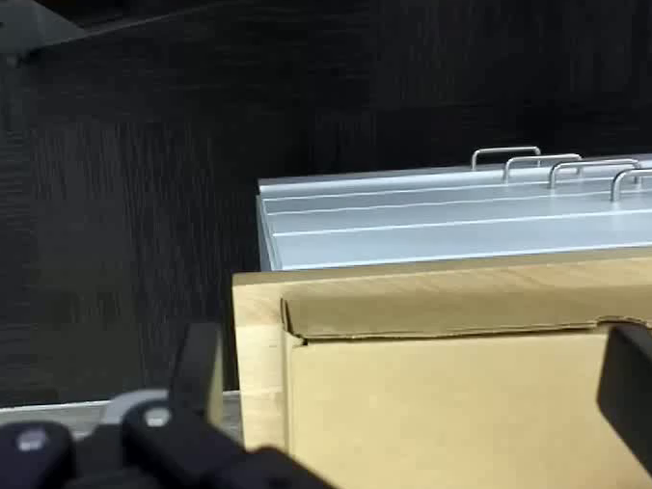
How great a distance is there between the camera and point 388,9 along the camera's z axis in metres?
1.231

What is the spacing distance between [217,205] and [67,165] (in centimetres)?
26.7

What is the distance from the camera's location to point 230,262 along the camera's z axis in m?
1.265

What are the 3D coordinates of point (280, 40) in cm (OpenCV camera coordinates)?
(-8.0, -34.5, 121.7)

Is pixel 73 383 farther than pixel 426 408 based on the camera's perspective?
Yes

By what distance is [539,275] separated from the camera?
421mm

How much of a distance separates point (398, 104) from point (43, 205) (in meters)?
0.643

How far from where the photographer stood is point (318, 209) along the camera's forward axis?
30.17 inches

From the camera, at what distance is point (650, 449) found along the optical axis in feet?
0.465

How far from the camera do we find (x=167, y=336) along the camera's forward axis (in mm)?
1270

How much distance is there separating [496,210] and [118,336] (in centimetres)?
81.9

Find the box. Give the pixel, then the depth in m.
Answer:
(478, 421), 0.341 m

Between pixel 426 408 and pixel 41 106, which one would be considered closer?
pixel 426 408

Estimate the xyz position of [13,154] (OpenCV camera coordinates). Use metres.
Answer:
(-0.536, -0.154, 1.189)

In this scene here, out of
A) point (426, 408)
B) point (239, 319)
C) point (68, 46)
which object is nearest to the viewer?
point (426, 408)

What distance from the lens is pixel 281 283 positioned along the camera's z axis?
1.335ft

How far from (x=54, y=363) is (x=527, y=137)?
943 millimetres

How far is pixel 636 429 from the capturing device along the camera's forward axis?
14.7 cm
